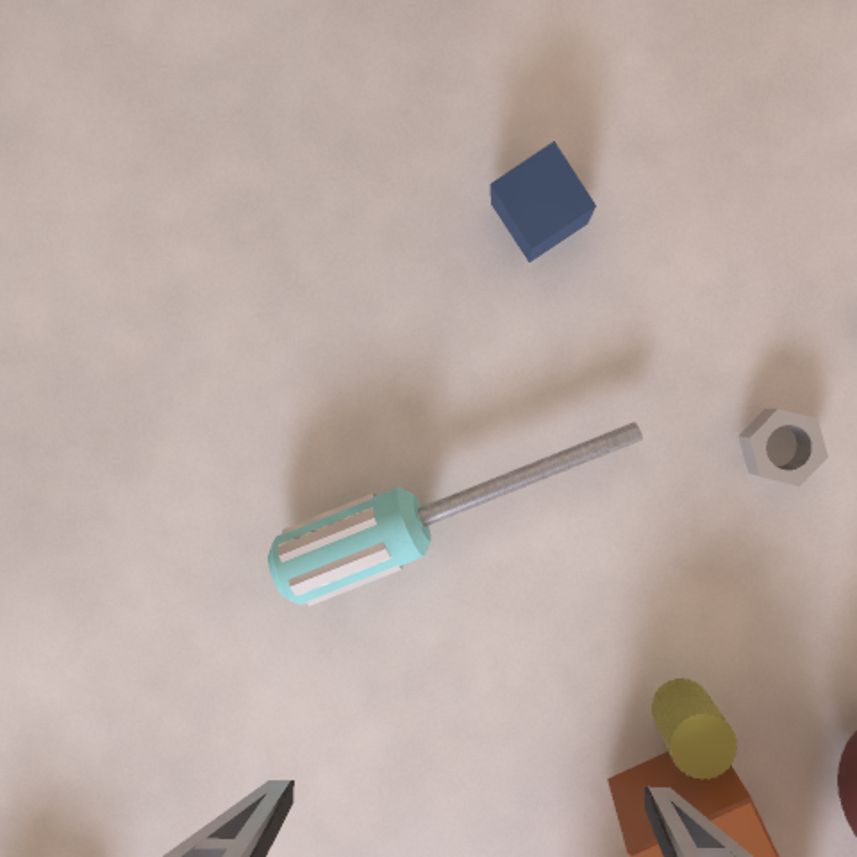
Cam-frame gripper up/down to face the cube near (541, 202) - up
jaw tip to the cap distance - 0.08 m
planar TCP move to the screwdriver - left by 0.02 m / up by 0.04 m
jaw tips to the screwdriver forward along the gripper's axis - 0.05 m
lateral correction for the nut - right
